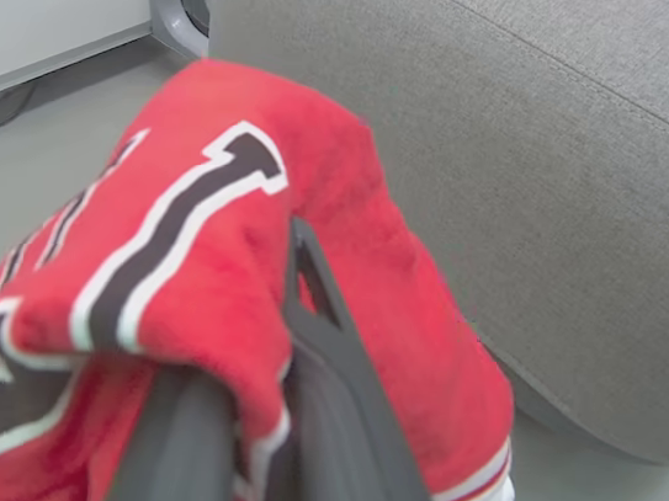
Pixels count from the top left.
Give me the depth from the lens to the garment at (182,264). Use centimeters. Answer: 7
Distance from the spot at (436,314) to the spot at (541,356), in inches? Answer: 13
